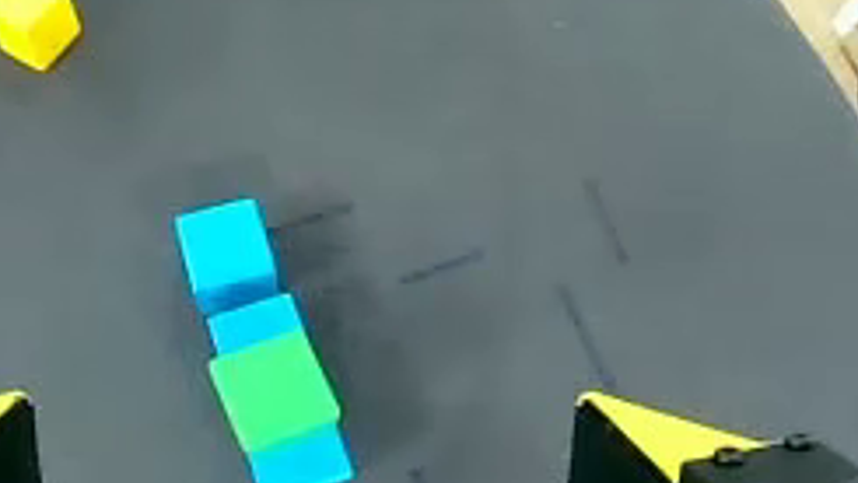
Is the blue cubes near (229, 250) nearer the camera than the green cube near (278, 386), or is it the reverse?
the green cube
